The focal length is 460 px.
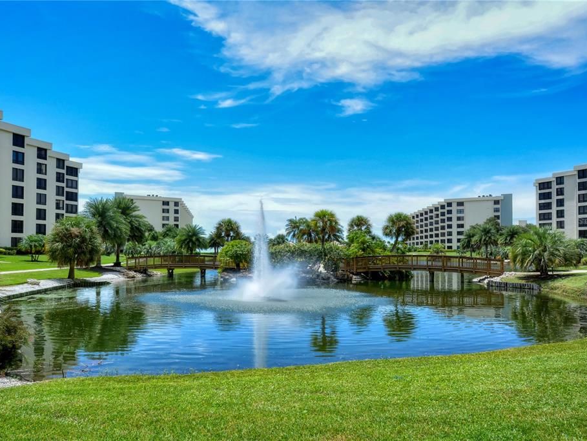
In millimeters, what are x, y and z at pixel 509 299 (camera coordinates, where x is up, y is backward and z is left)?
(-6049, -35445, -16643)

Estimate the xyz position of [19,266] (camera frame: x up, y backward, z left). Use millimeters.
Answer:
(-4978, -48429, 29454)

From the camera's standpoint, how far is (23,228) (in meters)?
69.3

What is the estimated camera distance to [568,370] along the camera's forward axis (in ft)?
34.1

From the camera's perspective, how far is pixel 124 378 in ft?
36.8

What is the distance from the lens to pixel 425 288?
47.1 meters

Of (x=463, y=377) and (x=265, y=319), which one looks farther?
(x=265, y=319)

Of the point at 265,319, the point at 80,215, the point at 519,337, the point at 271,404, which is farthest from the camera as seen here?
the point at 80,215

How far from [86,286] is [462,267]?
38022 millimetres

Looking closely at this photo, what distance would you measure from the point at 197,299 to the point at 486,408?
86.4 ft

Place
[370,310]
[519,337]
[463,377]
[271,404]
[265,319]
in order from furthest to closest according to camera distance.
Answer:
1. [370,310]
2. [265,319]
3. [519,337]
4. [463,377]
5. [271,404]

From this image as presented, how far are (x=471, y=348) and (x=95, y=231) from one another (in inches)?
1527

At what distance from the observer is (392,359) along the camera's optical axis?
13.9 metres

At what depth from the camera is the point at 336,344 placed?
1780cm

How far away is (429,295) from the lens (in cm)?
3994

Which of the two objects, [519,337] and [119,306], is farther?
[119,306]

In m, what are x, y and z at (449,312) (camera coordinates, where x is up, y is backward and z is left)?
(-5.72, -28.52, -9.70)

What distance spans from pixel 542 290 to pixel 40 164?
74.8 metres

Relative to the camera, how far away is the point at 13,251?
62.0 meters

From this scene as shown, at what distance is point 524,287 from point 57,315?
127ft

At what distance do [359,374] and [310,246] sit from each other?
1776 inches

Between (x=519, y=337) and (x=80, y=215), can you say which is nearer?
(x=519, y=337)

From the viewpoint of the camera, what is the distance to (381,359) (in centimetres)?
1384
